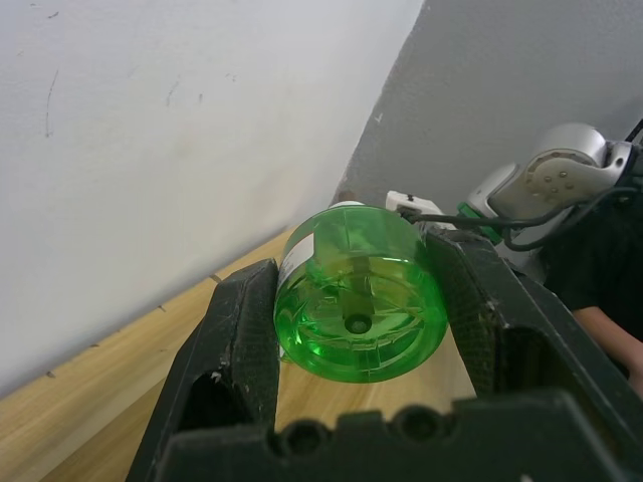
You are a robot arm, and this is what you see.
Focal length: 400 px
From the lens, point (437,55) is about 64.9 cm away.
Comparing how far point (285,279) and point (66,65) are from the camera, the nearer is point (285,279).
The green liquid bottle @ (361,307) sits 9.5 cm from the camera.
The camera is separated from point (59,177) by 19.3 cm.
Point (436,312) appears at a camera distance of 9.4 cm.
